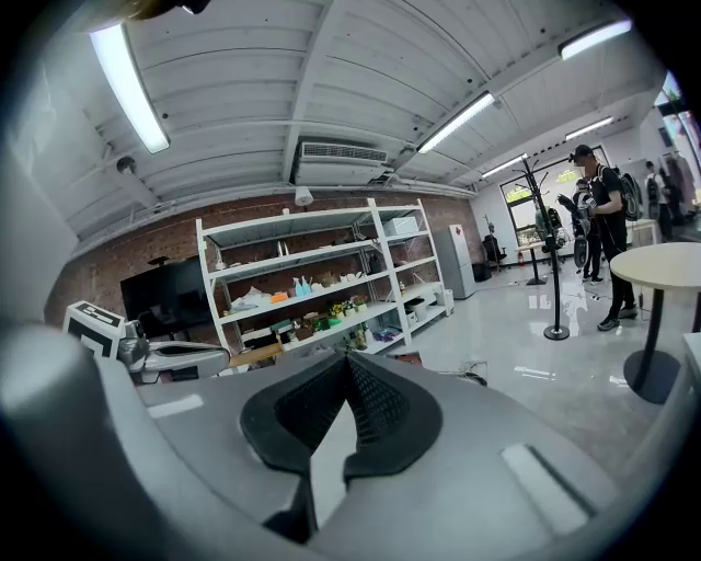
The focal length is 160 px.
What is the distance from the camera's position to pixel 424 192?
3267 mm

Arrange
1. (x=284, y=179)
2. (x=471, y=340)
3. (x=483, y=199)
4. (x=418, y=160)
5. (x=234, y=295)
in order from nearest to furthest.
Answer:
(x=471, y=340), (x=234, y=295), (x=284, y=179), (x=418, y=160), (x=483, y=199)

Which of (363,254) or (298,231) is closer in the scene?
(298,231)

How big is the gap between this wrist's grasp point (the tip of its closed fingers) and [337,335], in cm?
222.3

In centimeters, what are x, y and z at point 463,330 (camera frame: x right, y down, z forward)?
(147.0, 64.6, 181.0)

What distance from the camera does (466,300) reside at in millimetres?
2742

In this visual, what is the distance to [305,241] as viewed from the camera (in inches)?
86.40

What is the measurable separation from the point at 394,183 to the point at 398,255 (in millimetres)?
1340

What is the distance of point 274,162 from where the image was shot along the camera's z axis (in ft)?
6.078

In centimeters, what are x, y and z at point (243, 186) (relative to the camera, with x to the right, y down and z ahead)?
(-136.0, -120.9, 178.1)

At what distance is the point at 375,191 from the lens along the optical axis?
2.810 m

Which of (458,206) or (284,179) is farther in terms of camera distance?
(458,206)

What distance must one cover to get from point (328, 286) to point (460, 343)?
1.649 meters

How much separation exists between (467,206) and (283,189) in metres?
5.338

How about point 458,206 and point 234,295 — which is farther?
point 458,206

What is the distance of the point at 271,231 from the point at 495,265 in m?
5.743

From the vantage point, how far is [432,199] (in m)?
3.557

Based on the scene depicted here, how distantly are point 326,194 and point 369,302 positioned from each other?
1798mm

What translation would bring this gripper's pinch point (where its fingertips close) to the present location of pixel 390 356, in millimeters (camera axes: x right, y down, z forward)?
(327, 532, 1063)

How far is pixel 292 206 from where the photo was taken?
7.179 ft

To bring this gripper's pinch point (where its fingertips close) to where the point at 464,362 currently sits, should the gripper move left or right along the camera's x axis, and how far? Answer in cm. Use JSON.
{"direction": "right", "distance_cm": 108.3}

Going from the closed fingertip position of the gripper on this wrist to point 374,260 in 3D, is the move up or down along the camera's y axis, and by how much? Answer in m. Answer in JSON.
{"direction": "up", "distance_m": 0.281}

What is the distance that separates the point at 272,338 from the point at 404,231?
2.135 metres

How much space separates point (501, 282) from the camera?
2.974 metres

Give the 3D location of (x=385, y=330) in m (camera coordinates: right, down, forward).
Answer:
(0.461, 0.638, 2.001)

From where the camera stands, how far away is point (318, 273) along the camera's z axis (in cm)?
223.6

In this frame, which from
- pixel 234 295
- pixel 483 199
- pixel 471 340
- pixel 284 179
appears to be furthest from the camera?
pixel 483 199
